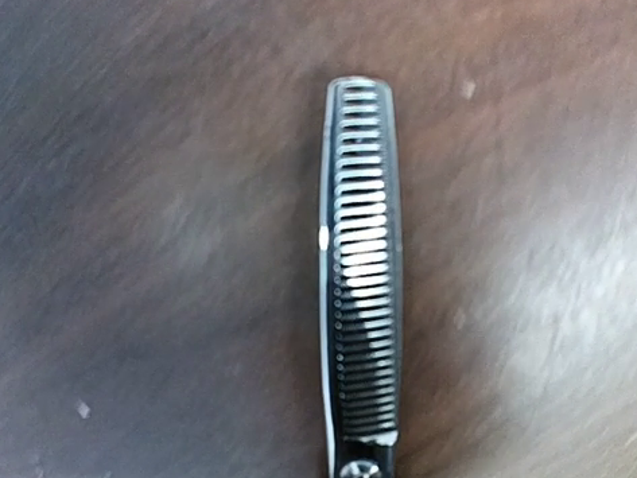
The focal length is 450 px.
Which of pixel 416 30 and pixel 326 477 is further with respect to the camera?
pixel 326 477

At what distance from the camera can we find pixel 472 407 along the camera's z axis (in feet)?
0.263

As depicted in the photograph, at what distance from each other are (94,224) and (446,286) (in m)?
0.068

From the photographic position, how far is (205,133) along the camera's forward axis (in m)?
0.075

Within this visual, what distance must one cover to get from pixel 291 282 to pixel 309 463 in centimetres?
4.1

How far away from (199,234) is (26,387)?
69mm

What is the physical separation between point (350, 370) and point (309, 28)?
59 millimetres

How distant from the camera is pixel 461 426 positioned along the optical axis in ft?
0.267

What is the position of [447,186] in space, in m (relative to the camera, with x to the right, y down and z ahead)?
(0.021, -0.009, 0.072)

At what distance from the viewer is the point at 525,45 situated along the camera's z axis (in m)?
0.064

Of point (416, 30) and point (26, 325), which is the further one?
point (26, 325)

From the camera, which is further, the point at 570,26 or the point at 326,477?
the point at 326,477

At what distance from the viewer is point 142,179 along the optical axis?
0.079m

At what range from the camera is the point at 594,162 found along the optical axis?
0.067 m

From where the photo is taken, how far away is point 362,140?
0.232ft

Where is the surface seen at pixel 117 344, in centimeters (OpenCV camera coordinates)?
(-4.3, 2.1, 8.8)

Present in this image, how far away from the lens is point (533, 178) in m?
0.069

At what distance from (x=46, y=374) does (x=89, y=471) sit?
3.0 cm

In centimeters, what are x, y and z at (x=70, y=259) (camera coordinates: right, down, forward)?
(-5.2, 0.3, 8.5)

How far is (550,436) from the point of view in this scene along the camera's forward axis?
0.079 metres
